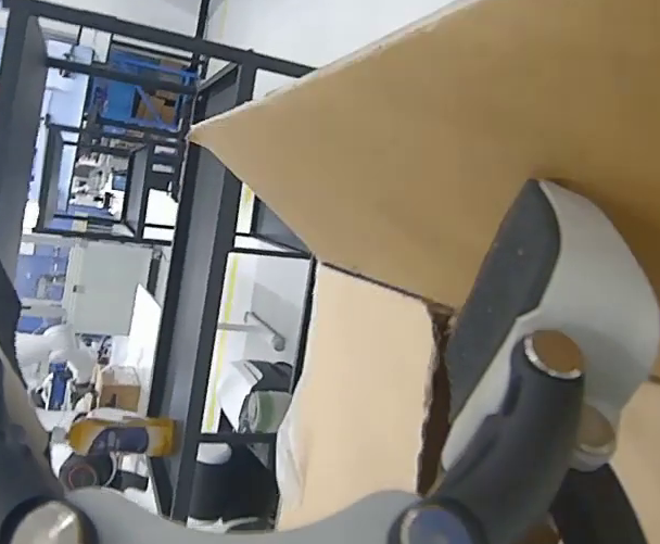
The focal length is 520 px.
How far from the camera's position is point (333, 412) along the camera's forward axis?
1.003ft

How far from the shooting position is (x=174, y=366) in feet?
3.307

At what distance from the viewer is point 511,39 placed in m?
0.080

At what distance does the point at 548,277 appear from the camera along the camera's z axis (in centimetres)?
8.1

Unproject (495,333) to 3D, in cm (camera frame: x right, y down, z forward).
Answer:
(2.5, 1.0, 8.7)

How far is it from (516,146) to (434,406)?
146 millimetres

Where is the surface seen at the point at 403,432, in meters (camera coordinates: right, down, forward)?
(0.029, 0.068, 0.244)

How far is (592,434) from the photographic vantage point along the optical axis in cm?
8.5

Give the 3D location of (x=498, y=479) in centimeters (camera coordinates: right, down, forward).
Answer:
(1.9, 2.4, 6.9)

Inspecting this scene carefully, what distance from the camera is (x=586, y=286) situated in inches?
3.20

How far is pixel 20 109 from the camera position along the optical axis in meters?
0.693

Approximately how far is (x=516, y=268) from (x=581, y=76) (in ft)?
0.105

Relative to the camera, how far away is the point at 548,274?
82mm

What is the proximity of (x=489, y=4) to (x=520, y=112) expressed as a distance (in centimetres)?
2.3

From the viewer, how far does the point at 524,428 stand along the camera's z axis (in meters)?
0.073

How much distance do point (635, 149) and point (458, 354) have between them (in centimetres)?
4.5

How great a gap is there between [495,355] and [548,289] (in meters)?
0.012

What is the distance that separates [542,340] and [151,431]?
959 mm
